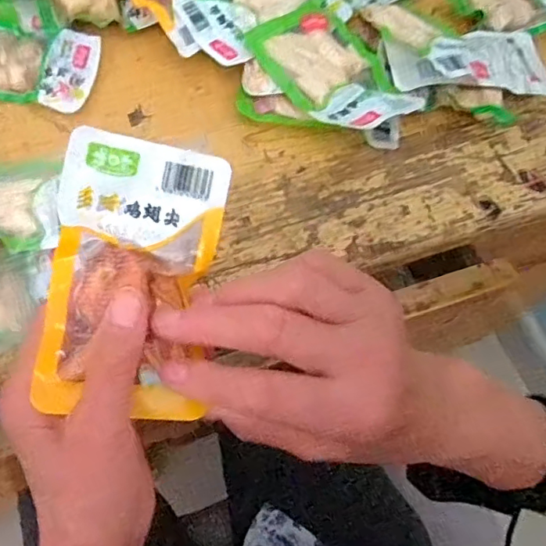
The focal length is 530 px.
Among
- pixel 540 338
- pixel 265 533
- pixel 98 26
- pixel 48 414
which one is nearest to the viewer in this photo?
pixel 48 414

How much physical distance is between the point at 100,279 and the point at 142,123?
0.229 m

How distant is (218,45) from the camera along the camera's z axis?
0.446 meters

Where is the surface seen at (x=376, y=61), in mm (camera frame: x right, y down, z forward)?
(80, -170, 452)

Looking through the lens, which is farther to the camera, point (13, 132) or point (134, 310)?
point (13, 132)

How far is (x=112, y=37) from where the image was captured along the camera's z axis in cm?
45.9

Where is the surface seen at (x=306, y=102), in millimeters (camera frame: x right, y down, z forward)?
(24, -136, 439)

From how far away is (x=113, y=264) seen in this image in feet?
0.807

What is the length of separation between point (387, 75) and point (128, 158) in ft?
0.924

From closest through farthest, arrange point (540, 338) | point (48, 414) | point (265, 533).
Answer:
point (48, 414) → point (265, 533) → point (540, 338)

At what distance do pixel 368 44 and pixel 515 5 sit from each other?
0.154m

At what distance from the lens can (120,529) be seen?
21.9 centimetres

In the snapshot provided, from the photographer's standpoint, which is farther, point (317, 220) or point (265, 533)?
point (265, 533)

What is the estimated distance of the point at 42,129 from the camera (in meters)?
0.415

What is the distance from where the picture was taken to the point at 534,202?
44.9 cm

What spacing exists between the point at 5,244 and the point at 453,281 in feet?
1.114

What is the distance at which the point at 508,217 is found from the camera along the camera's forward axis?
0.442 metres

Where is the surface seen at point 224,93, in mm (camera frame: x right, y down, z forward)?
(-43, -152, 456)

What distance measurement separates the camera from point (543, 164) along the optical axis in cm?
46.7

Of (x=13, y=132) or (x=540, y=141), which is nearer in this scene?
(x=13, y=132)

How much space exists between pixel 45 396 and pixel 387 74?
375 millimetres

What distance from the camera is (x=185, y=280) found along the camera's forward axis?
26.4 cm

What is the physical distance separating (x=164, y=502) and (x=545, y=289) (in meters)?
0.851
